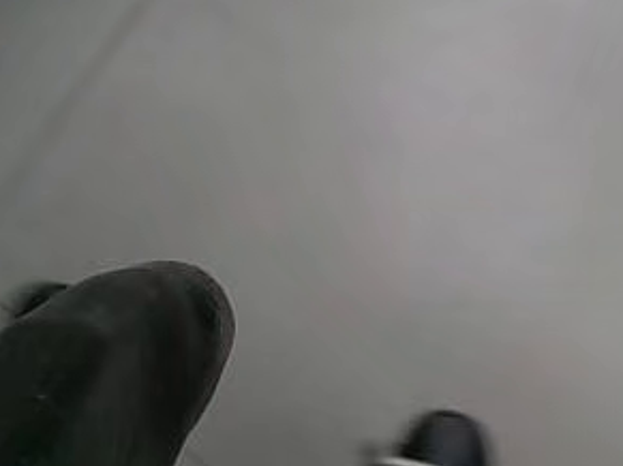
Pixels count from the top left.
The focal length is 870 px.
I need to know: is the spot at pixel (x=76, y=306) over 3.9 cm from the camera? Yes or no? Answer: Yes
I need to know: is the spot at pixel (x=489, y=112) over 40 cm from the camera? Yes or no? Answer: Yes
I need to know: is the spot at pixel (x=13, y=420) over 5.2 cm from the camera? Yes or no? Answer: Yes
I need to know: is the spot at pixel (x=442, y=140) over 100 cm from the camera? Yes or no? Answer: No
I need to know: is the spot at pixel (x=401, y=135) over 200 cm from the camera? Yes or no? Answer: No
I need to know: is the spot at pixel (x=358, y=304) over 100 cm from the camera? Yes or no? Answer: No
